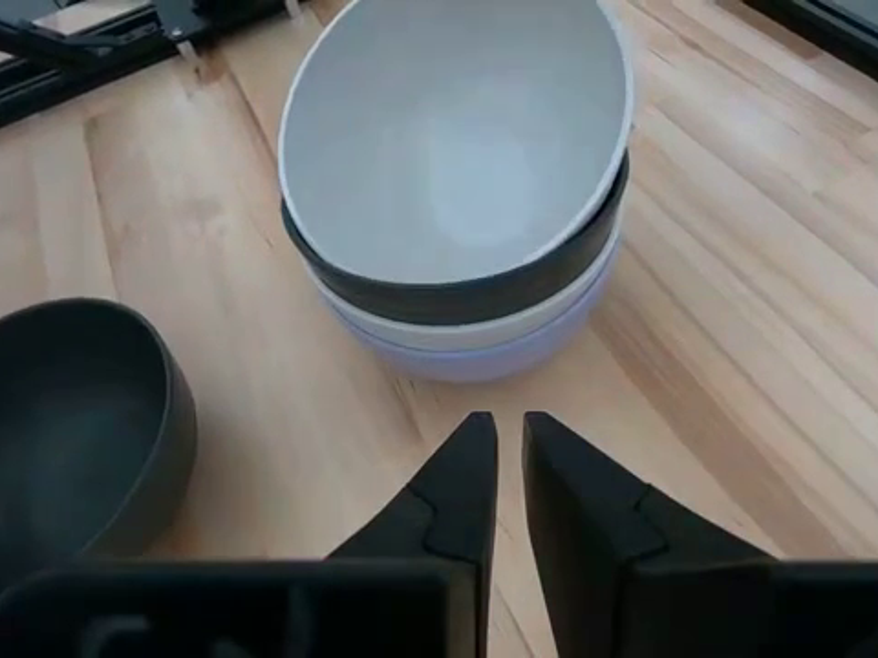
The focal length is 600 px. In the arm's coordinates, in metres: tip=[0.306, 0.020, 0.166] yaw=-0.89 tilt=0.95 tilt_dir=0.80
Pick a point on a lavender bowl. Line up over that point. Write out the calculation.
Lavender bowl: at (474, 348)
Where the gripper would land: (547, 600)
Offset right in the picture: about -0.020 m
Offset up in the picture: about 0.083 m
Picture right, in the arm's axes = (cos(yaw), sin(yaw)) = (cos(-0.89), sin(-0.89)) = (0.629, -0.777)
Picture up, in the arm's axes = (-sin(yaw), cos(yaw)) = (0.777, 0.629)
Move = offset right * picture right + offset up * picture up = -0.020 * (0.629, -0.777) + 0.083 * (0.777, 0.629) = (0.052, 0.068) m
New position = tip + move = (0.306, 0.020) + (0.052, 0.068) = (0.358, 0.088) m
Length of the move = sqrt(0.052^2 + 0.068^2) = 0.086 m
Already lined up (within 0.02 m)? 0.086 >= 0.02, so no
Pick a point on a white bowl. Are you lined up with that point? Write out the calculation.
White bowl: at (454, 137)
Where the gripper would land: (547, 600)
Offset right in the picture: about -0.027 m
Offset up in the picture: about 0.194 m
Picture right, in the arm's axes = (cos(yaw), sin(yaw)) = (cos(-0.89), sin(-0.89)) = (0.629, -0.777)
Picture up, in the arm's axes = (-sin(yaw), cos(yaw)) = (0.777, 0.629)
Move = offset right * picture right + offset up * picture up = -0.027 * (0.629, -0.777) + 0.194 * (0.777, 0.629) = (0.134, 0.143) m
New position = tip + move = (0.306, 0.020) + (0.134, 0.143) = (0.440, 0.163) m
Length of the move = sqrt(0.134^2 + 0.143^2) = 0.196 m
Lined up (within 0.02 m)? 0.196 >= 0.02, so no
